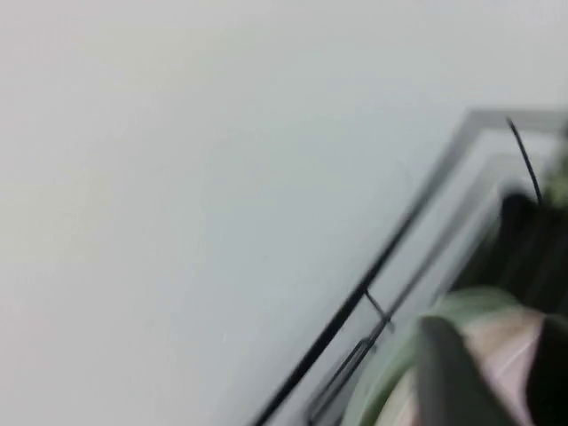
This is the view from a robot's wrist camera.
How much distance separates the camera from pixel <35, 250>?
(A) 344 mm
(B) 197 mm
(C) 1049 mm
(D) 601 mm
(A) 344 mm
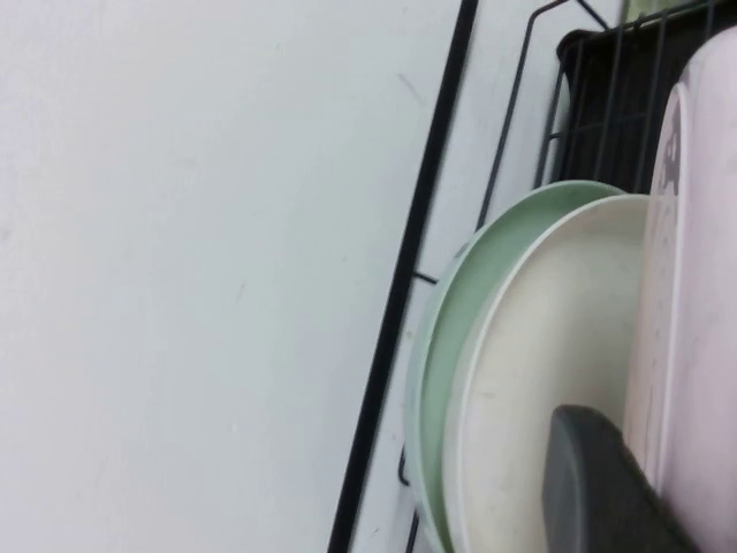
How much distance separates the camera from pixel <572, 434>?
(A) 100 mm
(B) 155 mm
(A) 100 mm
